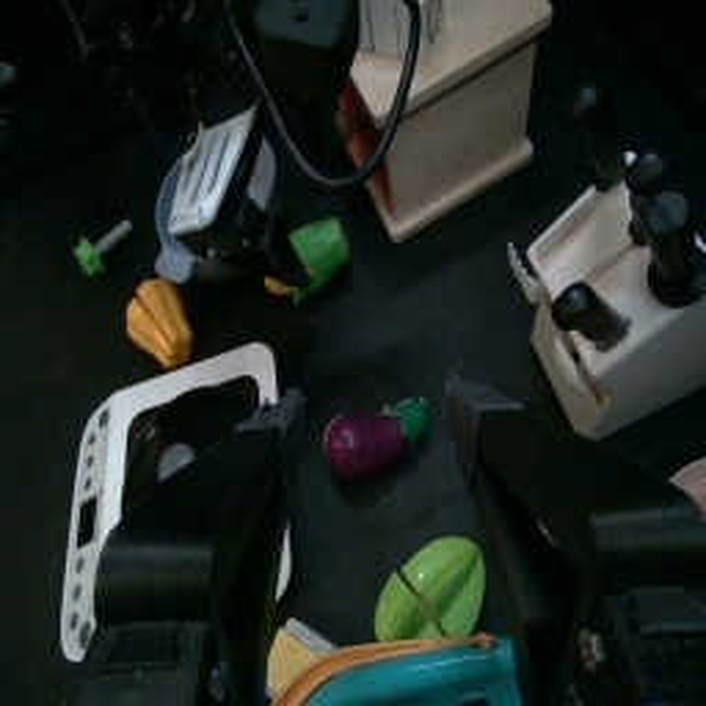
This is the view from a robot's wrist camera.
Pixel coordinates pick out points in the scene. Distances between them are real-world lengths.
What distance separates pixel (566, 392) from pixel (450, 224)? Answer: 162 mm
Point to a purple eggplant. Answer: (365, 439)
